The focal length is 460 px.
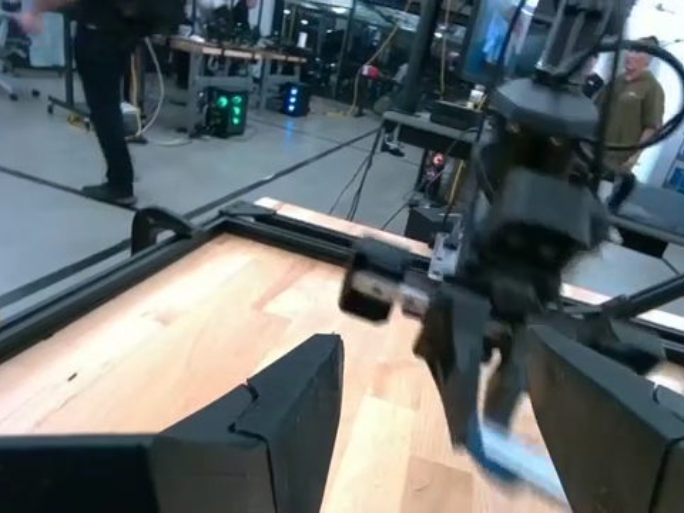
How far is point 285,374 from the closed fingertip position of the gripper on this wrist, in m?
0.042

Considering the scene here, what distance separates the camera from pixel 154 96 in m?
4.263

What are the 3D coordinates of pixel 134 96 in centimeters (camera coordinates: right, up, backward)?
(-178.3, 139.3, -420.6)

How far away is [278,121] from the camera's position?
17.891 ft

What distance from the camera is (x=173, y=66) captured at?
4.285 metres

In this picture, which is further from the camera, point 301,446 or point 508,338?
point 508,338

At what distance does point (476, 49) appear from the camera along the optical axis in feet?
3.315

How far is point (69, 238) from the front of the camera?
90.90 inches

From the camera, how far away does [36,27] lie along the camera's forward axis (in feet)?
14.014

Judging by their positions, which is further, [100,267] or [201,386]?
[100,267]

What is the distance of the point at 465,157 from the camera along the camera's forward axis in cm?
108.8

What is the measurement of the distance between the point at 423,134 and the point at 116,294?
2.831ft

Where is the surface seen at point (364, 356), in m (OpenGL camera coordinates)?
(0.022, -0.095, -0.436)

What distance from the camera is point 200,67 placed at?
4329 mm

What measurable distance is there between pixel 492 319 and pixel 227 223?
45.3cm

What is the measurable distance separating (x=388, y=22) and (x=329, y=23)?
64.2 centimetres

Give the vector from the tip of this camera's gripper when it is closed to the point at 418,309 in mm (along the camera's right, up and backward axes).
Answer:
(24, -11, -160)

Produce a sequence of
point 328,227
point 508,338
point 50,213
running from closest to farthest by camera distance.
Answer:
point 508,338, point 328,227, point 50,213

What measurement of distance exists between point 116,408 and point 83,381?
0.038 meters

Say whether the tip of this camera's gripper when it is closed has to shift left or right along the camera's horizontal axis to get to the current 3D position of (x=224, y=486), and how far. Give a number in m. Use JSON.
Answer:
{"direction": "left", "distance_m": 0.034}

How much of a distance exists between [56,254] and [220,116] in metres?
2.744

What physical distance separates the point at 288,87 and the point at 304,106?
0.847ft

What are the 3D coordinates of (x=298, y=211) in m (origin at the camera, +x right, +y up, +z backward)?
(-0.065, 0.070, -0.732)

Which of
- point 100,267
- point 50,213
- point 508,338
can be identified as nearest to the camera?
point 508,338

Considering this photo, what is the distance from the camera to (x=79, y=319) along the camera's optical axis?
0.412 meters

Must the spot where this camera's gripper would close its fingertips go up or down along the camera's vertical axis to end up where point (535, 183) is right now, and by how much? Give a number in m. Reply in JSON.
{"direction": "up", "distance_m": 0.060}

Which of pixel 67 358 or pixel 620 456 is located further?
pixel 67 358
